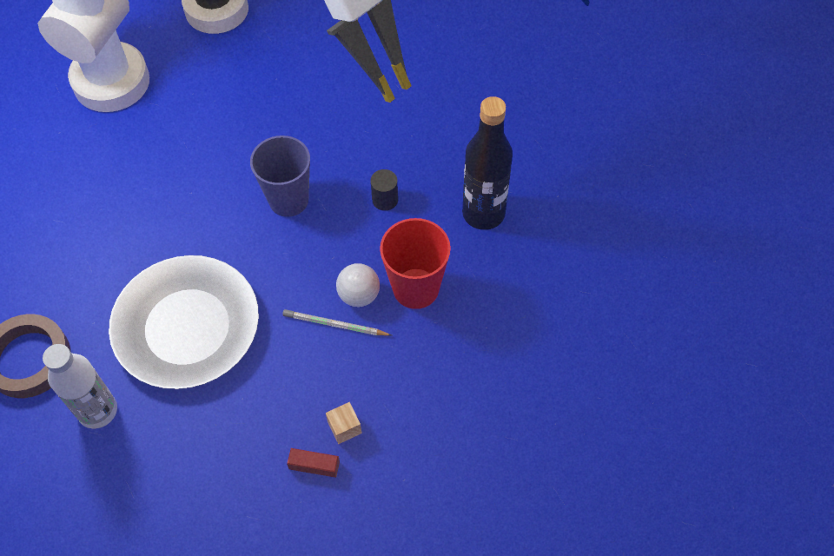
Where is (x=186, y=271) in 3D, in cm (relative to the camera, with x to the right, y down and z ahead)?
(-30.7, -0.9, 136.1)

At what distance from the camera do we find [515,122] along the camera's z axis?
58.80 inches

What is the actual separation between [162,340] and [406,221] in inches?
13.86

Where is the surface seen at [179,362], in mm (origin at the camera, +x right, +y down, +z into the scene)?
(-304, 108, 1308)

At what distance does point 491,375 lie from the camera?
129.9 cm

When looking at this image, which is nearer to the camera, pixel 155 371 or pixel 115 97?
pixel 155 371

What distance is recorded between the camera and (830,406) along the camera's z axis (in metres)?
1.275

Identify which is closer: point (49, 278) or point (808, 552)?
point (808, 552)

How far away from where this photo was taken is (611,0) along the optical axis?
1608 mm

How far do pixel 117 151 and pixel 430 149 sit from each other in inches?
17.77

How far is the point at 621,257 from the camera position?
138.2 cm

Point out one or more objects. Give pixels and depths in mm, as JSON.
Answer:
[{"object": "block", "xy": [343, 422], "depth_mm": 1236}, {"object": "cup", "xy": [415, 258], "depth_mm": 1352}]

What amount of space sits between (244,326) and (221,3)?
21.29 inches

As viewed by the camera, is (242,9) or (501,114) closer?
(501,114)

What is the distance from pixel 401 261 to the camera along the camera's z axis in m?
1.347

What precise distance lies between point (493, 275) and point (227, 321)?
357 mm

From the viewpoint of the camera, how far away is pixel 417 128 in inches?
58.68

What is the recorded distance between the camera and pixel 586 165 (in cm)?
145.6
